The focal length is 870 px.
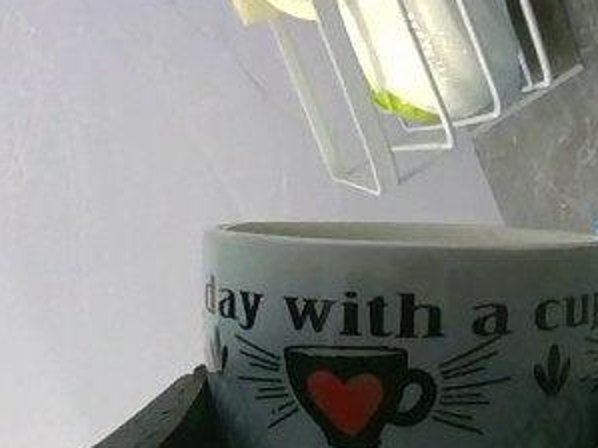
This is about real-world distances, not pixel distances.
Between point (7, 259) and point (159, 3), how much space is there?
0.25m

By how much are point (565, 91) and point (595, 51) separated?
0.06 meters

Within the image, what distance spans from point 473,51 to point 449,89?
22 mm

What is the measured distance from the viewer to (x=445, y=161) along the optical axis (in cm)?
77.5

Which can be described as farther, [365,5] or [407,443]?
[365,5]

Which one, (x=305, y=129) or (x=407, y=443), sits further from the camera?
(x=305, y=129)

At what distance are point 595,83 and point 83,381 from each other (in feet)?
1.74

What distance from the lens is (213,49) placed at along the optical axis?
778mm

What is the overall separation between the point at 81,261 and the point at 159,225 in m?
0.07

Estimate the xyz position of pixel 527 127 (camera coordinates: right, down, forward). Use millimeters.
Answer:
(144, -61, 536)

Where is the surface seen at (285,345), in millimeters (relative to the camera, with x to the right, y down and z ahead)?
(-2, 17, 119)

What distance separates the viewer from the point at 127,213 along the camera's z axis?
30.49 inches

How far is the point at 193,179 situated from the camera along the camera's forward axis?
776 millimetres

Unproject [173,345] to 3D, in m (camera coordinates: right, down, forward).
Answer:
(-0.107, 0.107, 0.773)

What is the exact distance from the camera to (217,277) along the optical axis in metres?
0.13

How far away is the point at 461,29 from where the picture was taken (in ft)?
1.32

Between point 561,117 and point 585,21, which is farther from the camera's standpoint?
point 561,117

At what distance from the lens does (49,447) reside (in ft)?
2.52

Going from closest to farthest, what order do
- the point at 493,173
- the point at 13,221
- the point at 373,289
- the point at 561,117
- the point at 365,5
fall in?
the point at 373,289, the point at 365,5, the point at 561,117, the point at 493,173, the point at 13,221

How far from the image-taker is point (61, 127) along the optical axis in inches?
30.54

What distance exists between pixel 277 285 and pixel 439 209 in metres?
0.67

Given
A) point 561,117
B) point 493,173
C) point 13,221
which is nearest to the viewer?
point 561,117

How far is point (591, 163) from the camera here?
1.470ft
